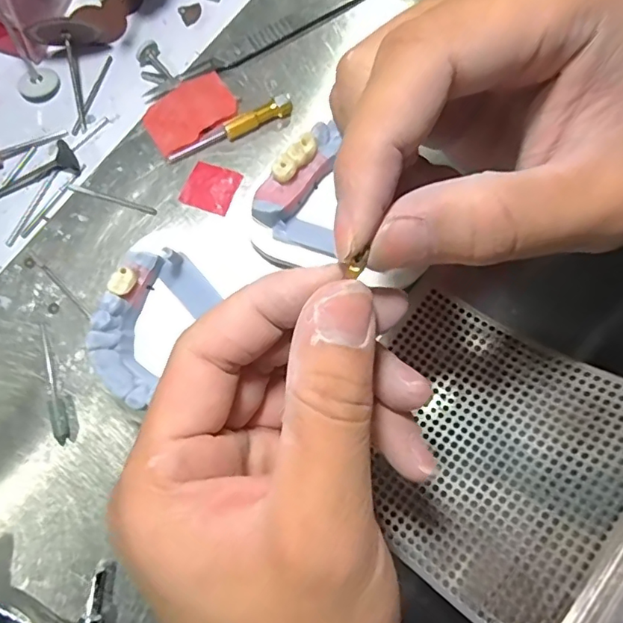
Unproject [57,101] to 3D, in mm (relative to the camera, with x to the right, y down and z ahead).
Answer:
(-123, -101, 248)

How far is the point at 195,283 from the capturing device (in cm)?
21.5

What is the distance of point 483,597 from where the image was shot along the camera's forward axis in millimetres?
178

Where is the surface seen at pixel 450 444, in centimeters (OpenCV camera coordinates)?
(5.3, 5.1, 20.8)

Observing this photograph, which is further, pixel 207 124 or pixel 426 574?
pixel 207 124

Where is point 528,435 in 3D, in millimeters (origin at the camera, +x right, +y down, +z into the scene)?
(79, 45, 200)

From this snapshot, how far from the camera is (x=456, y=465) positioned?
204mm

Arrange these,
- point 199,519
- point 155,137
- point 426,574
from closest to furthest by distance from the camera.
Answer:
point 199,519 → point 426,574 → point 155,137

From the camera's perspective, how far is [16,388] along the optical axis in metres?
0.221

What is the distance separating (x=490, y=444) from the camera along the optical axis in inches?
7.99

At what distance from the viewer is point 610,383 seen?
7.70 inches

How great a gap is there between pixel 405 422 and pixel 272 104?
16.0 centimetres

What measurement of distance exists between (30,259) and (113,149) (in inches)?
2.53

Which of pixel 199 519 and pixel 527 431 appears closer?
pixel 199 519

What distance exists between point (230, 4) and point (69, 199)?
127mm

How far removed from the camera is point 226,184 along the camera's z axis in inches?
9.52

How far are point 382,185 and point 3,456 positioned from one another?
0.196m

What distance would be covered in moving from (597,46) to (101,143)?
204 millimetres

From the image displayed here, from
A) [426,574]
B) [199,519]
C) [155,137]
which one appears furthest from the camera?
[155,137]

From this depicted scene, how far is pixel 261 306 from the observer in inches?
5.45

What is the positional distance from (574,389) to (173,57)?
0.230 metres

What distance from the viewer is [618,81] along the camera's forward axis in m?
0.131
